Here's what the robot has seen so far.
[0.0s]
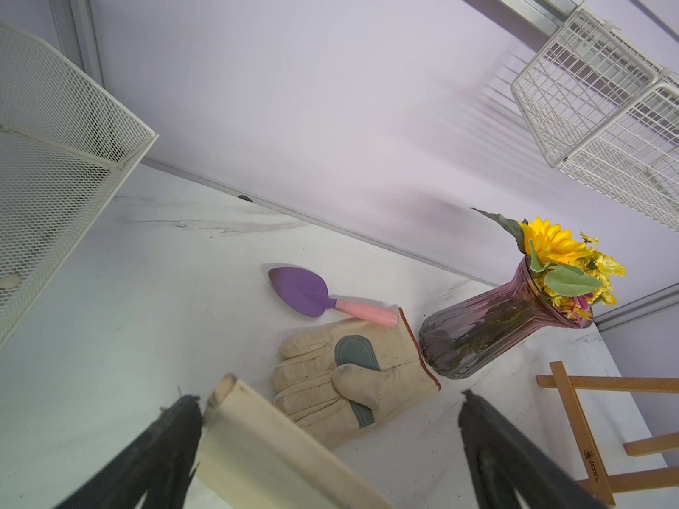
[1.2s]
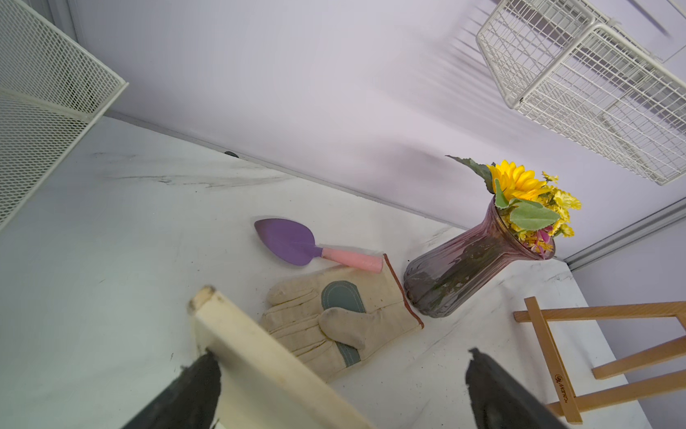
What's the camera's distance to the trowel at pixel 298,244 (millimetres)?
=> 439 mm
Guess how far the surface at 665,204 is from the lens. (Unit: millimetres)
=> 633 mm
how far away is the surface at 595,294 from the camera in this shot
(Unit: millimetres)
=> 750 mm
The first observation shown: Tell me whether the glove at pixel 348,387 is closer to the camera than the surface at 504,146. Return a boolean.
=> true
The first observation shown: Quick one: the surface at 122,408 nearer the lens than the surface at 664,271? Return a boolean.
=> true
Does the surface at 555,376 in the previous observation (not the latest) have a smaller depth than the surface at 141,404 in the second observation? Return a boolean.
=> false
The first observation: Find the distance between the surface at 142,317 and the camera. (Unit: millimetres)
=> 339 mm
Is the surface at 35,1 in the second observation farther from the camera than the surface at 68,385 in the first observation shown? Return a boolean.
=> true
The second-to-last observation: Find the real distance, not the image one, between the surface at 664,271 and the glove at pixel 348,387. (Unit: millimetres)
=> 769 mm
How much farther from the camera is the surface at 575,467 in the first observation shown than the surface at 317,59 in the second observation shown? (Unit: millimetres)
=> 87 mm
